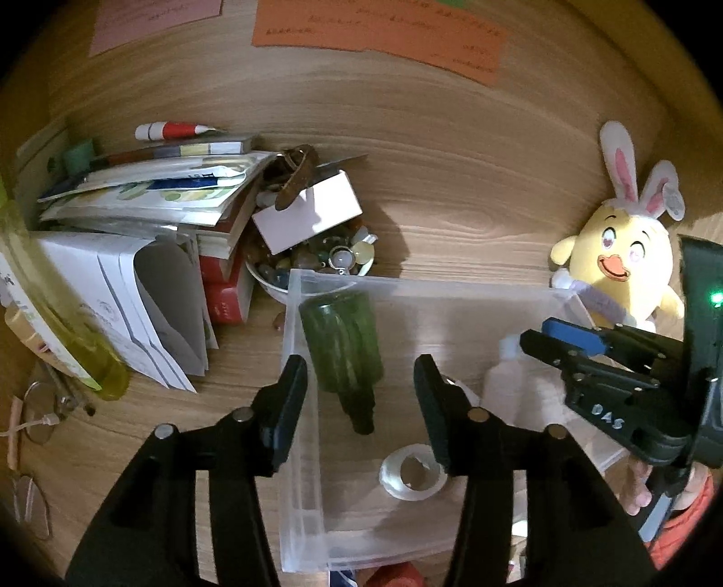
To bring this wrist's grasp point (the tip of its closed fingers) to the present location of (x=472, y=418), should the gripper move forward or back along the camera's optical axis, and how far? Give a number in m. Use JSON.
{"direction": "back", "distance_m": 0.059}

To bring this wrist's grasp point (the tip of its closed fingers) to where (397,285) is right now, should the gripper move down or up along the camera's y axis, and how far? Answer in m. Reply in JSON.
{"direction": "up", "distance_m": 0.039}

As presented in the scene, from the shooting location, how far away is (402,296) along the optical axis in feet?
0.62

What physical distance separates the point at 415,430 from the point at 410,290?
104mm

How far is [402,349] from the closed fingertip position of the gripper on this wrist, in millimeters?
104

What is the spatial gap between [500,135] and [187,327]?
12.35 inches

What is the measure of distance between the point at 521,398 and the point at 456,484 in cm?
9.5

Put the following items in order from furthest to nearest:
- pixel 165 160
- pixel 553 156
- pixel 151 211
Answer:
pixel 553 156 > pixel 165 160 > pixel 151 211

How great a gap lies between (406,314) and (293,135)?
0.585 feet

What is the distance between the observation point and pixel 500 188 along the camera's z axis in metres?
0.26

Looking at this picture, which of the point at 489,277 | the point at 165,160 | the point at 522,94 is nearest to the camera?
the point at 165,160

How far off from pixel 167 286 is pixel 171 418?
10.9cm

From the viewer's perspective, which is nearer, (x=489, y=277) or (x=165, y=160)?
(x=165, y=160)

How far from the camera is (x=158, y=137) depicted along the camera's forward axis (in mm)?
163

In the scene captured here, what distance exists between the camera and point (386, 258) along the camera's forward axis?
31.5 centimetres

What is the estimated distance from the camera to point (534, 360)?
228 mm

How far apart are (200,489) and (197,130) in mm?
267

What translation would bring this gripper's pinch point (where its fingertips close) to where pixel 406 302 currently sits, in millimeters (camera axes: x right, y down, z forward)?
(33, -27, 68)

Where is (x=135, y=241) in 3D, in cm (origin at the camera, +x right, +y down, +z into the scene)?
(-10.2, -2.2, 9.3)

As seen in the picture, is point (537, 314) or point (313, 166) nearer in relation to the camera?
point (313, 166)

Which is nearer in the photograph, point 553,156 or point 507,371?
point 507,371

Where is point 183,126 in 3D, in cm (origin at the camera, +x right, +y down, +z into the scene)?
(-14.7, -13.8, 16.5)

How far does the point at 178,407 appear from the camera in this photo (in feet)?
0.54

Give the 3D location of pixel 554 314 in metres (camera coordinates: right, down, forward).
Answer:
(0.196, 0.024, 0.231)

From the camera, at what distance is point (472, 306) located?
211 mm

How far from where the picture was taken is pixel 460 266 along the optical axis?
0.34 m

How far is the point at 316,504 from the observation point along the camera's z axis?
13.5 centimetres
